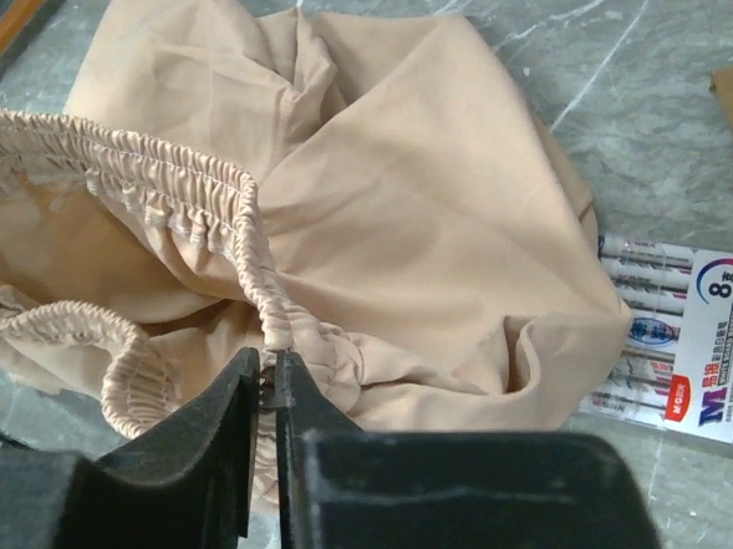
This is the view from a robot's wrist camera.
How far does the TCP still need to travel forward to reach the level of the marker pack?
(1) 10.1 centimeters
(2) 32.1 centimeters
(3) 18.0 centimeters
(4) 5.7 centimeters
4
If I wanted my jaws lined up with the marker pack, how far would I slide sideways?
(1) right: 21.3 centimeters
(2) left: 21.3 centimeters
1
